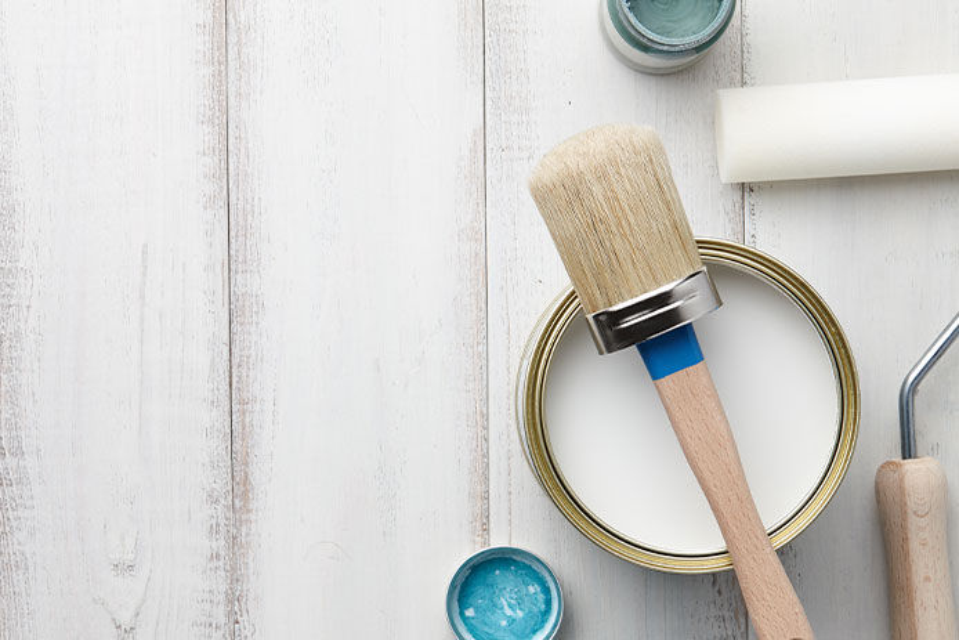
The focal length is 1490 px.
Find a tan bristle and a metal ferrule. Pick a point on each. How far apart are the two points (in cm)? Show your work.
Tan bristle: at (614, 214), depth ~ 61.9 cm
Metal ferrule: at (654, 313), depth ~ 62.0 cm
Offset in the image plane ~ 4.4 cm
Depth offset = 62.0 - 61.9 = 0.1 cm
Straight-line distance = sqrt(offset in the image plane**2 + depth offset**2) = sqrt(4.4**2 + 0.1**2) = 4.4 cm
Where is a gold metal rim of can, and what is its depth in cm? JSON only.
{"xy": [583, 514], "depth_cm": 66.9}
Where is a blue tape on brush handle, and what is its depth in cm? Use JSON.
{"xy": [670, 351], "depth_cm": 63.2}
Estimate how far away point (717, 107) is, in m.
0.733
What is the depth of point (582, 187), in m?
0.619
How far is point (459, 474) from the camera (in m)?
0.746
